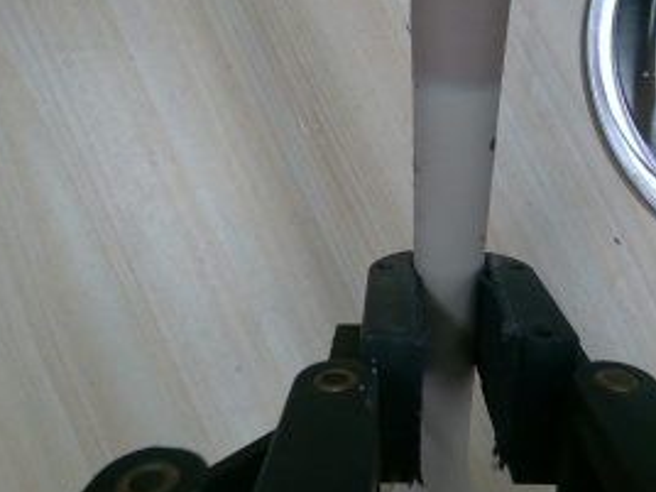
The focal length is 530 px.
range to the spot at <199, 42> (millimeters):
178
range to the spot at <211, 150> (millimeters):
174
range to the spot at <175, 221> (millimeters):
173
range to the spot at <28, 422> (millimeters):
172
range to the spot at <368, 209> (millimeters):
167
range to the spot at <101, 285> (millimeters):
174
